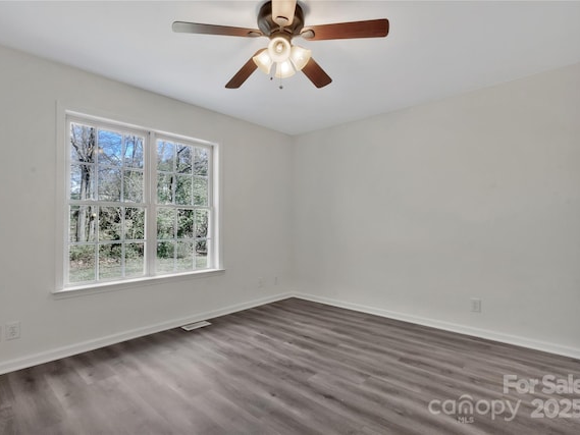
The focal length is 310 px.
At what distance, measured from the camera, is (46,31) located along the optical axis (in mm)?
2289

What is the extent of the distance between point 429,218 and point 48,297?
3.93 m

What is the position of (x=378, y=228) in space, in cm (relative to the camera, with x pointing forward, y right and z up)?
(410, 116, -15)

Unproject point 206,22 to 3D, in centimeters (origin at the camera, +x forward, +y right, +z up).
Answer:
(226, -61, 143)

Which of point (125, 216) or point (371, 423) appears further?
point (125, 216)

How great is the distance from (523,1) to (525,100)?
1.31m

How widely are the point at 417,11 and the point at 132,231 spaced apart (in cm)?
320

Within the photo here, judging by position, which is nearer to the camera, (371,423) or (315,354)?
(371,423)

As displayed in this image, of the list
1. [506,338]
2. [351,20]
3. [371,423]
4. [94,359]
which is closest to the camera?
[371,423]

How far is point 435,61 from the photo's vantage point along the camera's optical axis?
2770 millimetres

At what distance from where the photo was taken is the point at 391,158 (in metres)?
3.99

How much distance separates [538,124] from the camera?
302cm

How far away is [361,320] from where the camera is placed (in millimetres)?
3783

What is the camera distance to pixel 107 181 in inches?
122

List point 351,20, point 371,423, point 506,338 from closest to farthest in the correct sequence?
point 371,423, point 351,20, point 506,338

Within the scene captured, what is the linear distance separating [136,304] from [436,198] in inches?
138

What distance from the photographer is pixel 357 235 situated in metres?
4.31

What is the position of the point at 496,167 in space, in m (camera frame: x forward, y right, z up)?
(3.23, 2.11, 0.51)

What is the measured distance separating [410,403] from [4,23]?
387 cm

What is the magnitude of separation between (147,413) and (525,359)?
304 centimetres

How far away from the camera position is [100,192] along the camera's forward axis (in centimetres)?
305

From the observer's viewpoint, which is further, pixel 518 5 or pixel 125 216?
pixel 125 216

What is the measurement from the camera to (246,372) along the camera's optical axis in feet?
8.03
